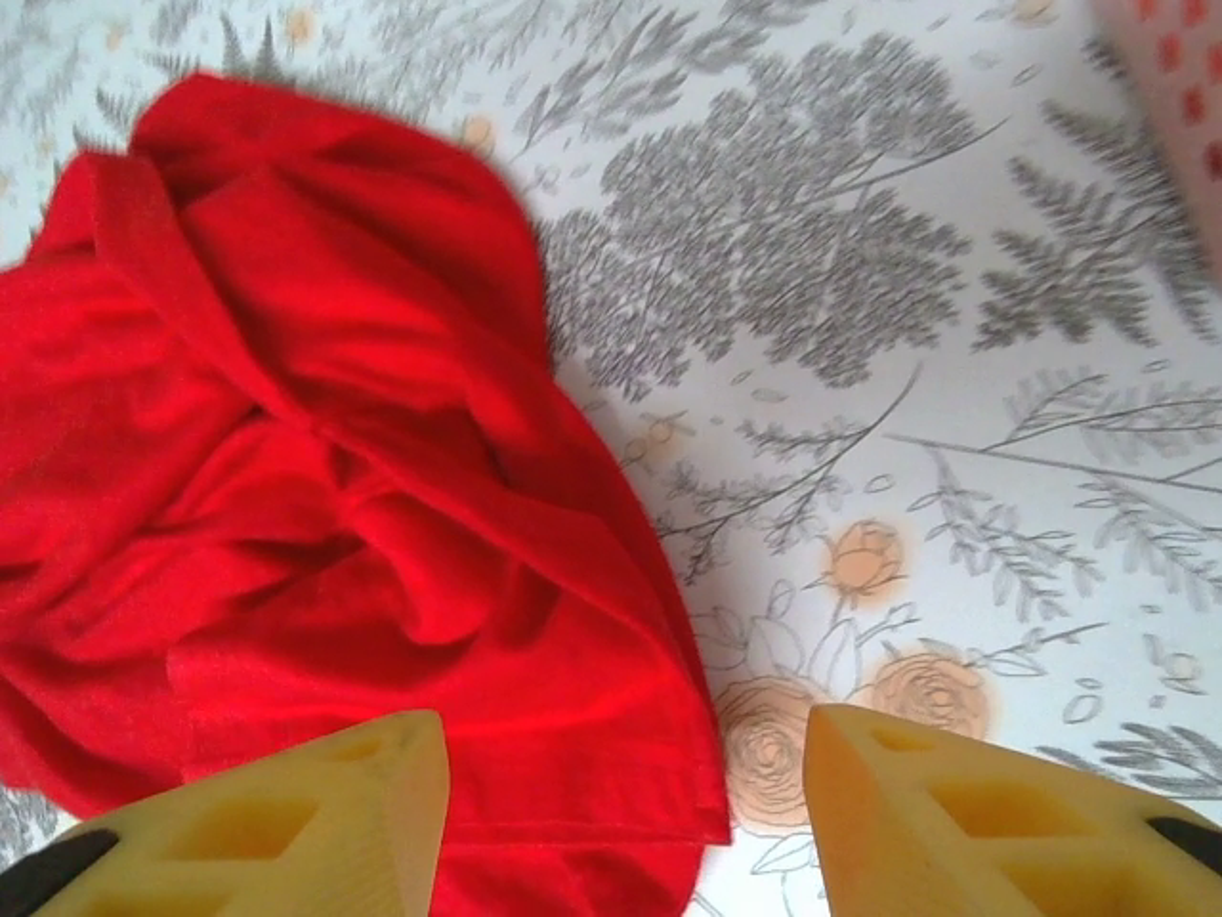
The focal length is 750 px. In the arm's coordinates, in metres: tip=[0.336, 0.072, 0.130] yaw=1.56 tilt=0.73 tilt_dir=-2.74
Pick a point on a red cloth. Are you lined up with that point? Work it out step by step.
Red cloth: pixel (312, 501)
Where the gripper would land if lowered straight down: (768, 677)
Error right in the picture ≈ -0.134 m
Error up in the picture ≈ 0.054 m
Picture right, in the arm's axes = (cos(yaw), sin(yaw)) = (cos(1.56), sin(1.56)) = (0.011, 1.000)
Picture up, in the arm's axes = (-sin(yaw), cos(yaw)) = (-1.000, 0.011)
Move = error right × picture right + error up × picture up = -0.134 × (0.011, 1.000) + 0.054 × (-1.000, 0.011) = (-0.055, -0.133) m
Goal = tip + move = (0.336, 0.072) + (-0.055, -0.133) = (0.281, -0.061) m
Length of the move = √((-0.055)² + (-0.133)²) = 0.144 m
Lined up (within 0.02 m)? 0.144 ≥ 0.02, so no
